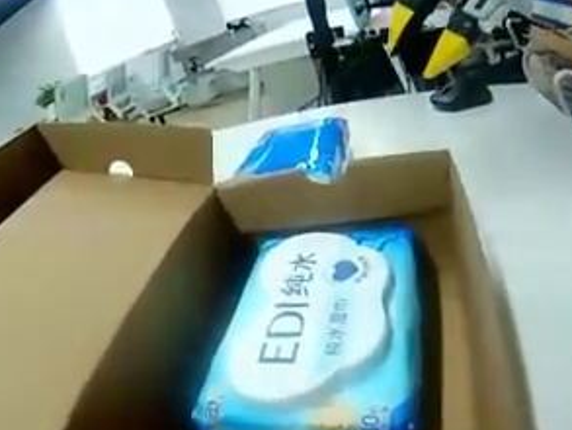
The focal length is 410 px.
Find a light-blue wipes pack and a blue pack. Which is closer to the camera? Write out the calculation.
Light-blue wipes pack: at (313, 331), depth ≈ 18.6 cm
Blue pack: at (295, 151), depth ≈ 37.2 cm
Compare the depths: 18.6 < 37.2
Closer to the camera: light-blue wipes pack
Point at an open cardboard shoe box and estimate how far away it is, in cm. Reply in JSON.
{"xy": [26, 358], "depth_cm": 15.4}
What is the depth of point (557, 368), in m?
0.186
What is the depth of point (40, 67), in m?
4.189
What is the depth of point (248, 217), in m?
0.271
